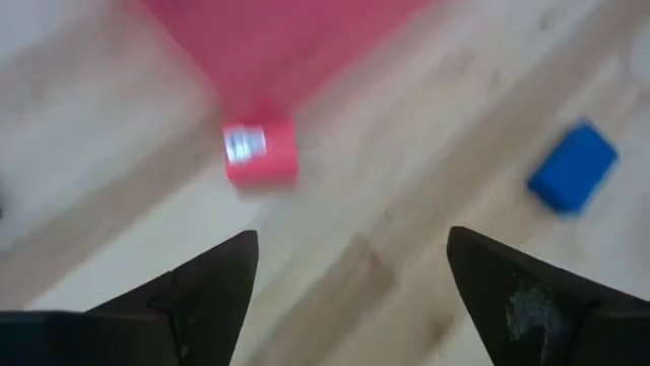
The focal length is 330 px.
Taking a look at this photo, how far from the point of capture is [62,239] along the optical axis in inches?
7.26

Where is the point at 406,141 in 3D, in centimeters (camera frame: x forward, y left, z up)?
(22.7, -5.5, 3.1)

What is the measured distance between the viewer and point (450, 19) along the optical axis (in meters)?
0.26

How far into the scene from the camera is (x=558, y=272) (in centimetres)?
7.2

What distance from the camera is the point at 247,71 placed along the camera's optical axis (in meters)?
0.22

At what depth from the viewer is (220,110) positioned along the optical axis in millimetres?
213

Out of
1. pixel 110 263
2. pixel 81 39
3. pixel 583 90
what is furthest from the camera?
pixel 583 90

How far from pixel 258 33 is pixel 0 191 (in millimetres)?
181

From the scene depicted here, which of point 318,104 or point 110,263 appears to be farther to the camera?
point 318,104

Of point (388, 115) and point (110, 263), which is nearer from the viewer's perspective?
point (110, 263)

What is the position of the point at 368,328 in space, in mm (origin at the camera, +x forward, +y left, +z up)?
(198, -25, -86)

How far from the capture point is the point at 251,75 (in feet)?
0.72

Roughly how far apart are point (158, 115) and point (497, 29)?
0.26 m

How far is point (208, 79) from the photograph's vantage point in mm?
216

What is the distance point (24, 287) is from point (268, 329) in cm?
13.4

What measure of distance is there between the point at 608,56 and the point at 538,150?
0.383 feet

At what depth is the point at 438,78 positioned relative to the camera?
0.794 ft
